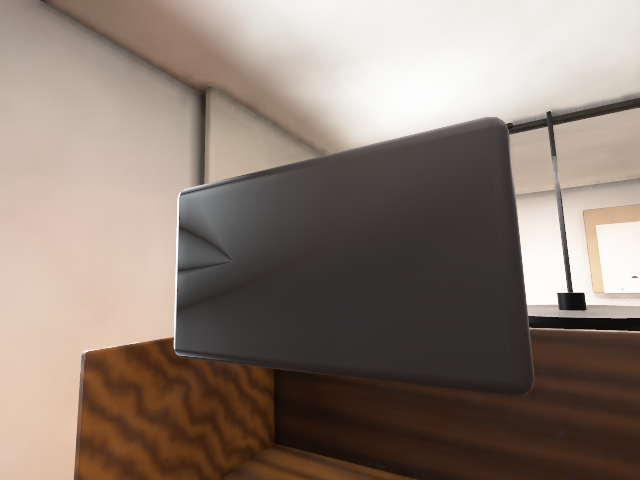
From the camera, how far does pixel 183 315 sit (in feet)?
1.137

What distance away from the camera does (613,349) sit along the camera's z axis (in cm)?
44.6

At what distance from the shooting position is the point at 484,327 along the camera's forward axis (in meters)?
0.211

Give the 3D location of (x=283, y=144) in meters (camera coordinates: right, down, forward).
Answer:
(-0.148, -0.388, 1.401)

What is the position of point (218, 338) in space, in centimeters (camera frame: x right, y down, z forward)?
(-9.4, 9.1, 32.0)

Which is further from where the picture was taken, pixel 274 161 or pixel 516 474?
pixel 274 161

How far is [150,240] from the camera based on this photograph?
92.4 centimetres

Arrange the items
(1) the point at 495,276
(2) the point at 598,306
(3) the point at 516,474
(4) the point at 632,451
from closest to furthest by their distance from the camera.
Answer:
(1) the point at 495,276
(4) the point at 632,451
(3) the point at 516,474
(2) the point at 598,306

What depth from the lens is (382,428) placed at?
0.584 m

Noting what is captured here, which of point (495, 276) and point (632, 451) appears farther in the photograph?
point (632, 451)

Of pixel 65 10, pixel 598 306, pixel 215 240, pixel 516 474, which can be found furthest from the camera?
pixel 598 306

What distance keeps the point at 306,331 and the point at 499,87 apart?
3.935ft

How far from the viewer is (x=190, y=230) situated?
1.161 feet

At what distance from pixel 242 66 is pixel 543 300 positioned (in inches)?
97.59

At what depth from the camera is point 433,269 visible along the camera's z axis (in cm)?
23.0

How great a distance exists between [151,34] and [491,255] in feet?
3.217

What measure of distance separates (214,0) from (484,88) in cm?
86.5

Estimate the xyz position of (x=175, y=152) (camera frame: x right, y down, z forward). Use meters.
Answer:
(-0.427, -0.258, 1.019)

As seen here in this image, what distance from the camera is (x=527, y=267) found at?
249.6cm

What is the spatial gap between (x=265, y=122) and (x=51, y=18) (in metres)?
0.670

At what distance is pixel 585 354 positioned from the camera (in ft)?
1.509

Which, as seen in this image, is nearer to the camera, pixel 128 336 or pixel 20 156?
pixel 20 156

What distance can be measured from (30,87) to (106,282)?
0.440m
